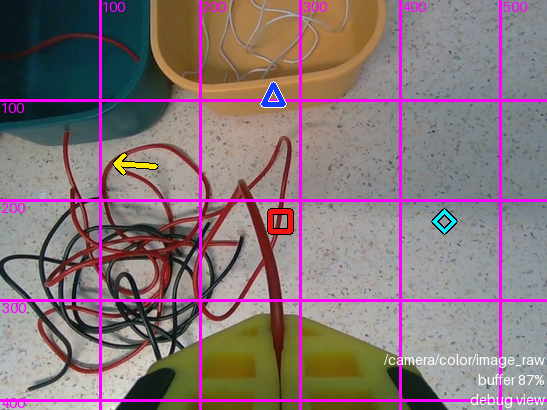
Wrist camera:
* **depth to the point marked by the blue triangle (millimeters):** 234
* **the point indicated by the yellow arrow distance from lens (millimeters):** 294
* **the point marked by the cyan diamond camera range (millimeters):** 253
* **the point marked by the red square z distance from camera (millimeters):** 267
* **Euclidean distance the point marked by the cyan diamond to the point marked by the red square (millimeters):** 125
